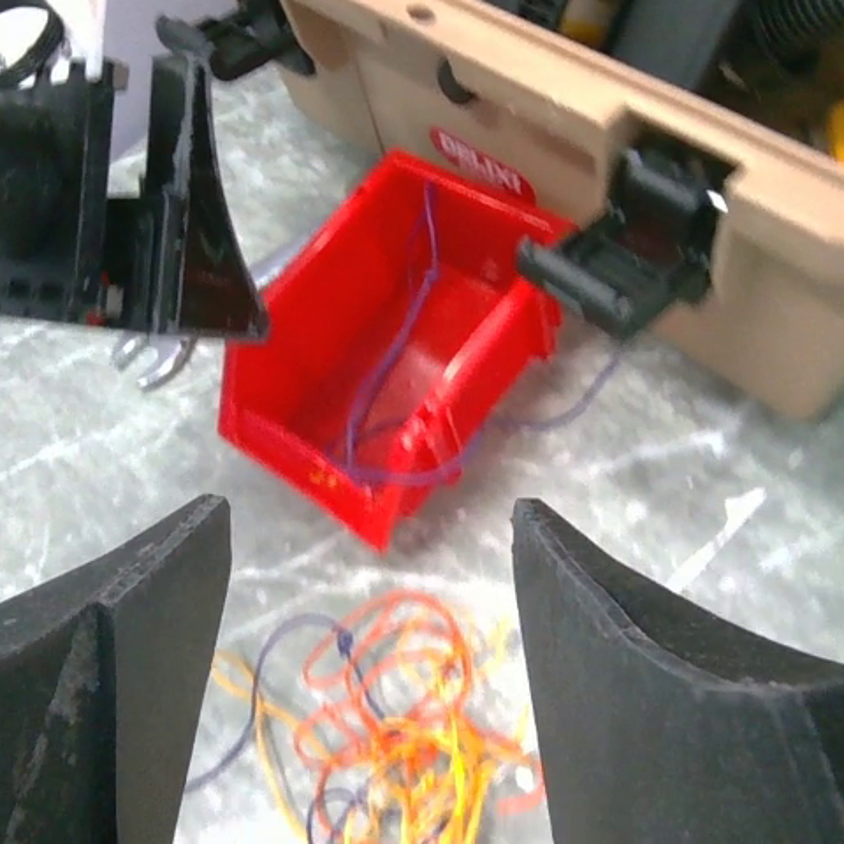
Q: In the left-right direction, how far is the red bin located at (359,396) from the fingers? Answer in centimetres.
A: 1.7 cm left
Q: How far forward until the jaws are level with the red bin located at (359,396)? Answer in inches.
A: 8.4 in
